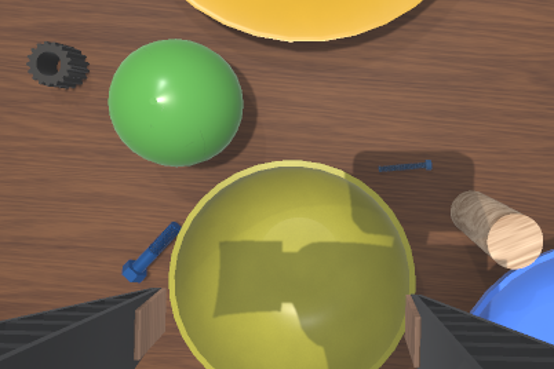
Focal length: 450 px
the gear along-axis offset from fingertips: 0.13 m
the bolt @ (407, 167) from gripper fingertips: 0.16 m
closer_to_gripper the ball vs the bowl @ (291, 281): the ball
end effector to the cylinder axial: 0.08 m
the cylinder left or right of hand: right
